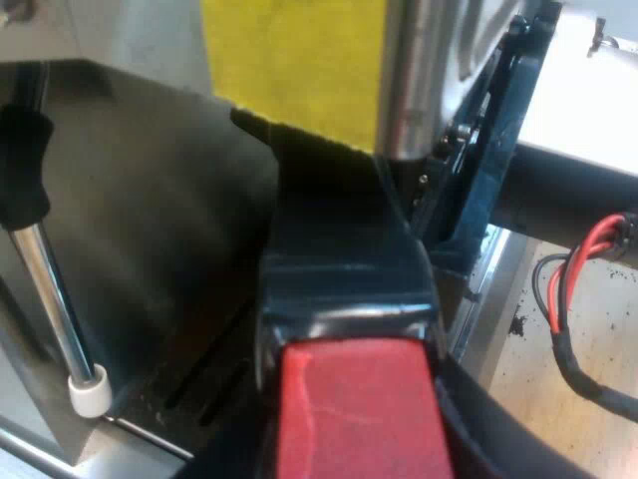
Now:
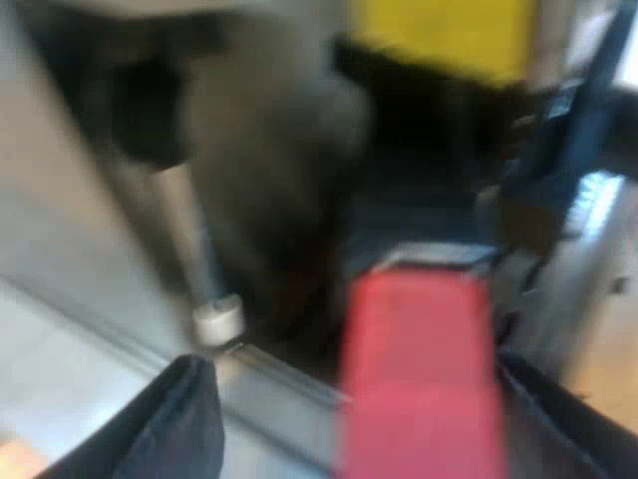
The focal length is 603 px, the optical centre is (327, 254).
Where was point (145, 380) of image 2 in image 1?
[0, 468]
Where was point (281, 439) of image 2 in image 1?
out of view
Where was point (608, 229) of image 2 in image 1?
[500, 271]
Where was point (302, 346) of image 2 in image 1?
[185, 416]
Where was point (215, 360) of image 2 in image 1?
[84, 439]
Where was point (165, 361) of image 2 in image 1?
[25, 444]
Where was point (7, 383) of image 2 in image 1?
out of view
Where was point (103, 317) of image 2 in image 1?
out of view
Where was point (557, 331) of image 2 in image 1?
hidden
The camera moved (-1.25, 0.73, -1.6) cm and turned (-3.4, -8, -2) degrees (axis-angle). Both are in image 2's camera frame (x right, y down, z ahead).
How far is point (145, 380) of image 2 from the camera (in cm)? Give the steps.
Match in image 1: (0, 468)
Lens distortion: small
Without the rotation = (0, 468) rotated by (3.4, 8, 2) degrees = (101, 408)
Parallax in x = 101 − 145 = -44 px
Pixels from centre = 101 − 327 = -226 px
Depth = (focal length × move right − pixels from centre × move ahead) / parallax = (603 × (-1.25) − (-226) × (-1.6)) / (-44) = (-753.75 − 361.6) / (-44) = -1115.35 / (-44) = 25.3 cm
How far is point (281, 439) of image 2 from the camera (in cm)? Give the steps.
Match in image 1: out of view, so can't triangulate
Estimated depth ≈ 23.5 cm
